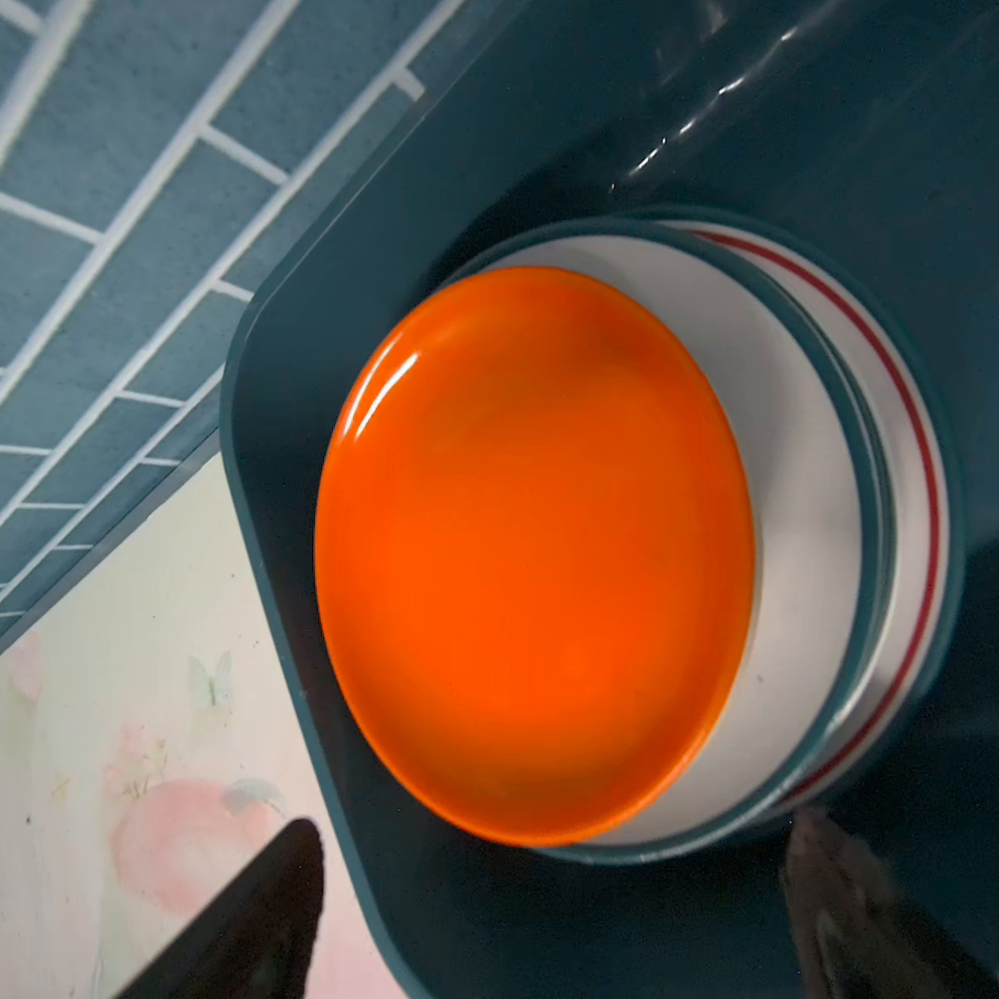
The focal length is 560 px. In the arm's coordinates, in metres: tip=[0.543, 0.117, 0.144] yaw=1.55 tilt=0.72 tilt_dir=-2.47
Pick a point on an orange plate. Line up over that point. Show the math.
Orange plate: at (534, 518)
Where the gripper would land: (647, 744)
Offset right in the image: about -0.036 m
Offset up in the image: about 0.056 m
Image right, in the arm's axes = (cos(yaw), sin(yaw)) = (cos(1.55), sin(1.55)) = (0.021, 1.000)
Image up, in the arm's axes = (-sin(yaw), cos(yaw)) = (-1.000, 0.021)
Move = offset right * image right + offset up * image up = -0.036 * (0.021, 1.000) + 0.056 * (-1.000, 0.021) = (-0.057, -0.035) m
Target = tip + move = (0.543, 0.117) + (-0.057, -0.035) = (0.486, 0.082) m
Distance to move = sqrt((-0.057)^2 + (-0.035)^2) = 0.067 m
Lined up already (within 0.02 m)? 0.067 >= 0.02, so no
